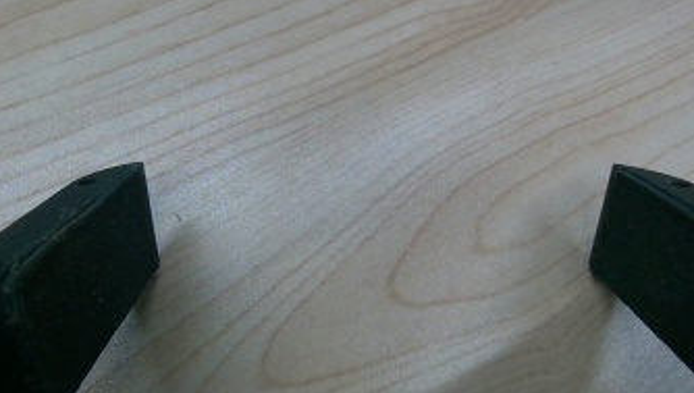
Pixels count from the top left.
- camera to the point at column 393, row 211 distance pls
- Somewhere near 10.1 centimetres.
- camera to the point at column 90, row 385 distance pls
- Somewhere near 8.6 centimetres.
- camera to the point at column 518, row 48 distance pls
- Somewhere near 11.9 centimetres.
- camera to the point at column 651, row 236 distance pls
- Somewhere near 7.3 centimetres.
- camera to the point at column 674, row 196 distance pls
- Somewhere near 6.9 centimetres.
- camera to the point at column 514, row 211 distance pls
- Somewhere near 10.2 centimetres.
